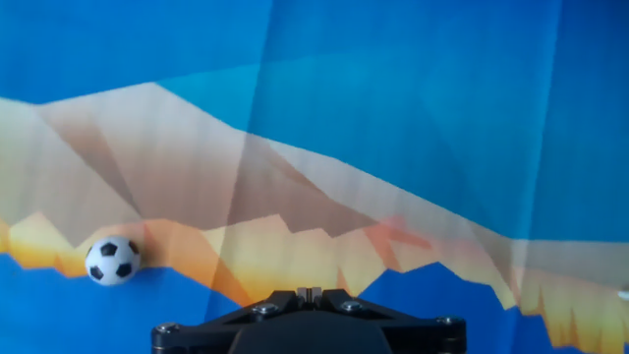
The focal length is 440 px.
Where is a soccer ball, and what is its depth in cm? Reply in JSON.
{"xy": [112, 260], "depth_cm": 30.5}
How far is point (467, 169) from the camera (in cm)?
34.8
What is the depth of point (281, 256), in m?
0.340
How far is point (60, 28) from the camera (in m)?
0.346
